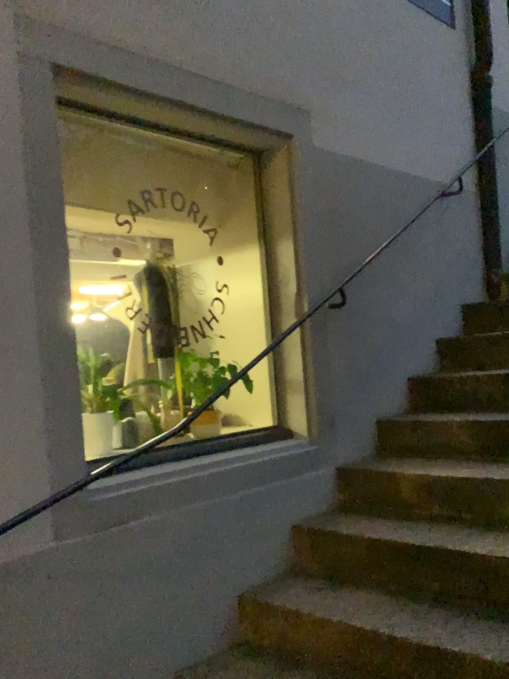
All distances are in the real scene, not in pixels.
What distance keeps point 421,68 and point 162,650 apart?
319 centimetres

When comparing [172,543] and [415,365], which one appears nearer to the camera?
[172,543]

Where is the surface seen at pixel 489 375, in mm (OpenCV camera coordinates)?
(1082, 164, 3276)

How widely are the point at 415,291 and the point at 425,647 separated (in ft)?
6.74

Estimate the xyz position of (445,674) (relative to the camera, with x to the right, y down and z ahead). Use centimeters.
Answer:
(52, 92, 193)

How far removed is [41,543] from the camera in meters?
2.01

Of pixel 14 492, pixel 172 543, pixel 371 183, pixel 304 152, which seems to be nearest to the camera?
pixel 14 492

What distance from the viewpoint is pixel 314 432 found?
9.84 feet

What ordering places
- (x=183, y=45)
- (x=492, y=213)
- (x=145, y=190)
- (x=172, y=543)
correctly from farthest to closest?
(x=492, y=213), (x=145, y=190), (x=183, y=45), (x=172, y=543)

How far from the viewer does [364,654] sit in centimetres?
211

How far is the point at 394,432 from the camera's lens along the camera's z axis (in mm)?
3217

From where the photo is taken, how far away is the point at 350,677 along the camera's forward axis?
2103 millimetres

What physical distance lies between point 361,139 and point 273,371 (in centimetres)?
121

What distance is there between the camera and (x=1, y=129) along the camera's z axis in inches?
79.8

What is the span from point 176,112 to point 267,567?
172 cm

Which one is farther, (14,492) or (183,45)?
(183,45)

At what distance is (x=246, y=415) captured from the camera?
322 centimetres

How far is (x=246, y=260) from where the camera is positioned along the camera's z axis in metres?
3.30

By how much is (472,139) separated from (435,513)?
8.57 feet

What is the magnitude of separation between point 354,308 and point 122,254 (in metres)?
1.27

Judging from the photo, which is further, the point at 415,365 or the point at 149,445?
the point at 415,365

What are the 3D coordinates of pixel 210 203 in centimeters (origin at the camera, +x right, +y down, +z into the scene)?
(-20, -62, 328)

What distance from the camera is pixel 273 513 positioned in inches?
109
